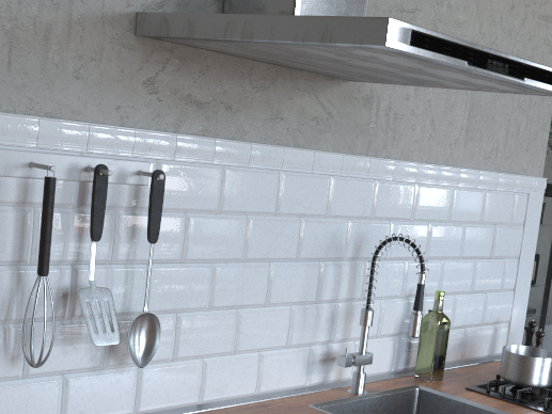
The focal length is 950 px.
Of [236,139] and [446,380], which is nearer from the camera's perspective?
[236,139]

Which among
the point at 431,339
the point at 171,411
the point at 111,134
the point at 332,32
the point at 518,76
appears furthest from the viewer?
the point at 431,339

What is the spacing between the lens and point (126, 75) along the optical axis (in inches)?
85.0

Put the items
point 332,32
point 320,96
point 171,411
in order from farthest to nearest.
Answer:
point 320,96, point 171,411, point 332,32

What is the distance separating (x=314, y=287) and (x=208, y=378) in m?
0.41

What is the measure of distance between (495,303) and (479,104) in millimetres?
707

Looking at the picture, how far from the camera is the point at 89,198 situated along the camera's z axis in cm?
208

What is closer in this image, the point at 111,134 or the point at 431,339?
the point at 111,134

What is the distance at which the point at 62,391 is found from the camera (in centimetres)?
210

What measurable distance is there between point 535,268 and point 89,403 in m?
4.54

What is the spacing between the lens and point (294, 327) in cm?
256

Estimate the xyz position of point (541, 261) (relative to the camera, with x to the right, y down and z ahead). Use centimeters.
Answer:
(178, 36, 620)

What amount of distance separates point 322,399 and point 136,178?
2.68 ft

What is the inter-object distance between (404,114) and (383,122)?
9 cm

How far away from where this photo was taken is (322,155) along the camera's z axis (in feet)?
8.38

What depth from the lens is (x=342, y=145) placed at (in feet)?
8.75

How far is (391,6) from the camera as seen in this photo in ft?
8.97

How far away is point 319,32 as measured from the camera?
1763 mm

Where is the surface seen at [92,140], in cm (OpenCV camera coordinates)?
(-38, -14, 207)

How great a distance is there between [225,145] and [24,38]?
530mm

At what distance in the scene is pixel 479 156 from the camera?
3.15 meters

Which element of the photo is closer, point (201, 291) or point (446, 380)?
point (201, 291)

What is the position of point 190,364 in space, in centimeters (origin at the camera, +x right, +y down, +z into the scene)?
(-21, 38, 233)
